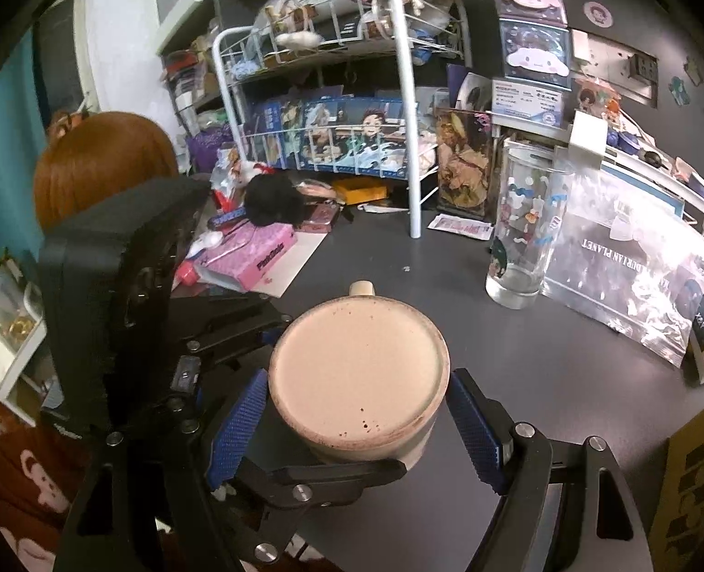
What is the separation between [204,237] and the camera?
0.328 meters

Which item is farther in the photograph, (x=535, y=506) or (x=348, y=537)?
(x=348, y=537)

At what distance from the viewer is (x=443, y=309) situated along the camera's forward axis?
0.833 feet

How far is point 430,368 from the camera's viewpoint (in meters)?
0.108

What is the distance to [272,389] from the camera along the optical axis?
11.1 cm

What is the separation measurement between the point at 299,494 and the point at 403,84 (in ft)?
1.039

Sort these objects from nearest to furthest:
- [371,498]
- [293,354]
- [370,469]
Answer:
[370,469]
[293,354]
[371,498]

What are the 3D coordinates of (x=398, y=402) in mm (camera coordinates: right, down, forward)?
(18, 44, 100)

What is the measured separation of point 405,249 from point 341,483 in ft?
0.910

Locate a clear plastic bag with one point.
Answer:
[629,278]

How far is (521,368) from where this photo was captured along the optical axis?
7.63 inches

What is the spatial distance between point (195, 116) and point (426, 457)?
750 mm

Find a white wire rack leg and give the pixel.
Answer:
(411,135)

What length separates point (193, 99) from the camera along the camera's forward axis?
555 millimetres

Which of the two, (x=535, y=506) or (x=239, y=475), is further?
(x=239, y=475)

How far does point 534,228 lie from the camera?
7.03 inches

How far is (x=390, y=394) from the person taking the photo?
0.337 feet

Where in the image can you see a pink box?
(249, 254)

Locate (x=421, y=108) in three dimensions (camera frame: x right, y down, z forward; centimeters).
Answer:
(12.9, -33.2, 44.0)

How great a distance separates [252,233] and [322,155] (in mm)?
146
